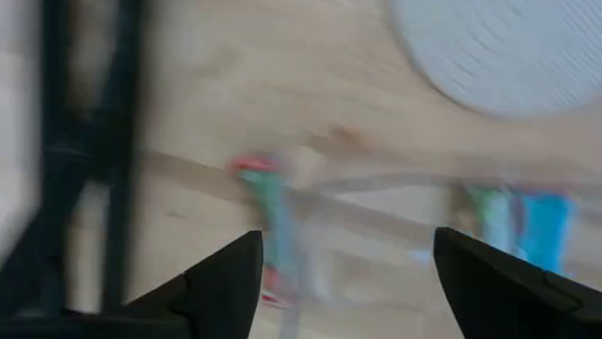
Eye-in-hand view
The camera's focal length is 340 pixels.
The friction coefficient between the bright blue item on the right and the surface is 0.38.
the spot at pixel x=360, y=186 further than 400 millimeters from cam

nope

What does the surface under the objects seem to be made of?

It seems to be made of light-coloured wood.

Okay, how far behind the spot at pixel x=445, y=103 does the spot at pixel x=291, y=236 sit?

It's 51 millimeters farther away.

Estimate depth: the spot at pixel x=280, y=313.

It's 335 millimeters away.

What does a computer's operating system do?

It manages the computer's hardware and lets other programs run.

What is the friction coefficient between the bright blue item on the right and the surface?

0.38

The spot at x=274, y=213: more than 700 millimeters from the lens or not?

nope

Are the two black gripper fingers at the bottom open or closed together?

They are open, with a gap between them.

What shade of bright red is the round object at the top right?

It isn't red; it's pale grey.

